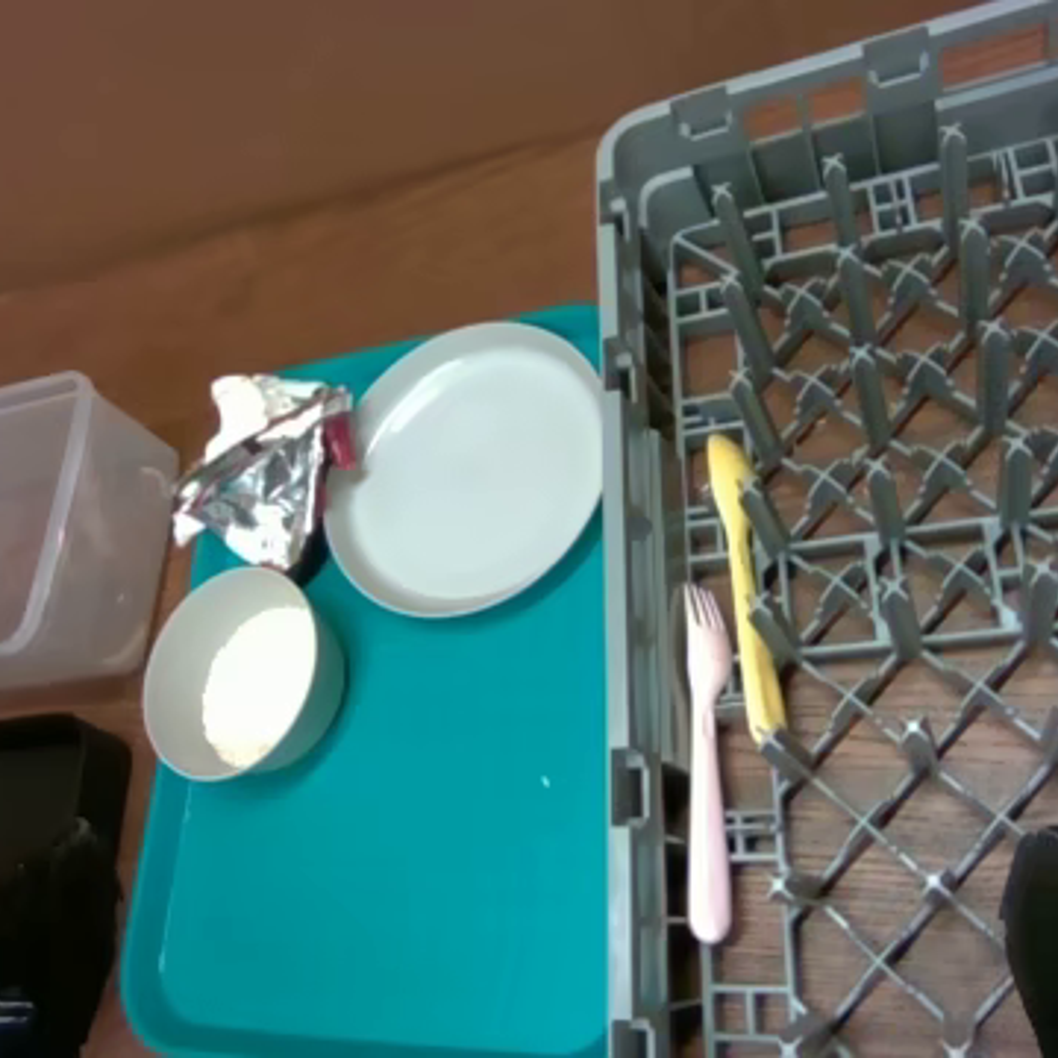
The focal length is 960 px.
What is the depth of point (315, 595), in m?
0.582
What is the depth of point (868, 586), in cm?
45.0
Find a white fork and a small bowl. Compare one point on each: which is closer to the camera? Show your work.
White fork: pixel (706, 642), depth ≈ 44.1 cm
Small bowl: pixel (245, 592), depth ≈ 56.6 cm
Comparison: 44.1 < 56.6
Answer: white fork
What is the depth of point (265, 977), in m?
0.500
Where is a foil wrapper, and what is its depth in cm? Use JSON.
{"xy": [251, 495], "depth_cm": 58.6}
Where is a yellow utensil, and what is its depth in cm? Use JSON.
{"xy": [727, 459], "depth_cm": 46.5}
